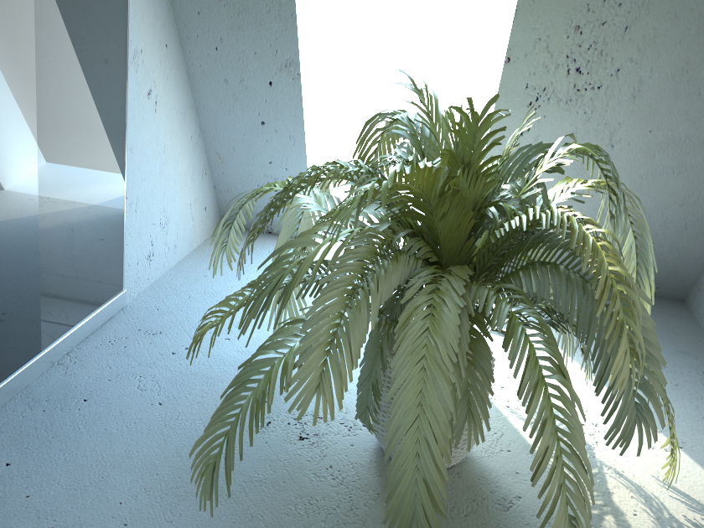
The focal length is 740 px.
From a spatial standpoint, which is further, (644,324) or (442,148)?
(442,148)

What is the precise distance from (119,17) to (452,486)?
153 cm

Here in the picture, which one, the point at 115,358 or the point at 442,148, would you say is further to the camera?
the point at 115,358

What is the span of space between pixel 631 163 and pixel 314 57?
1178mm

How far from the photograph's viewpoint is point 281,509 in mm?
1566

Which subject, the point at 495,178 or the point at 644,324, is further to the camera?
the point at 495,178

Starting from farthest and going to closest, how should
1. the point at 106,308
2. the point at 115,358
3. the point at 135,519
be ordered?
1. the point at 106,308
2. the point at 115,358
3. the point at 135,519

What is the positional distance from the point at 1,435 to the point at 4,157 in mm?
631

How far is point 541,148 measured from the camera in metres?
1.66

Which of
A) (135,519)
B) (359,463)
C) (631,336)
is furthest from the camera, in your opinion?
(359,463)

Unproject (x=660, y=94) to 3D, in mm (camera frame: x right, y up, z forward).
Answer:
(951, 524, 2319)

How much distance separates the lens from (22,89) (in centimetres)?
166

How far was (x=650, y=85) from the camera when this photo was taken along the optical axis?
7.53ft

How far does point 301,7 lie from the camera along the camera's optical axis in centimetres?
239

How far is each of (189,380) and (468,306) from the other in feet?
2.99

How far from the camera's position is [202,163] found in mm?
2956

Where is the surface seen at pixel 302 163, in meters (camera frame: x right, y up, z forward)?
(-0.19, 0.39, 2.92)

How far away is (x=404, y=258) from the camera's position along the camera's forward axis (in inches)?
57.8

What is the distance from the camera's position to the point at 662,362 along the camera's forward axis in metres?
1.39

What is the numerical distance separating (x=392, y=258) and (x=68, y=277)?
3.39 feet

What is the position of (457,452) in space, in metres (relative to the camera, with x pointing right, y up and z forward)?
(0.24, -0.44, 1.73)

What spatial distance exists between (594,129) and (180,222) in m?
1.52

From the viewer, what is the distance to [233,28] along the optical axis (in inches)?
95.9
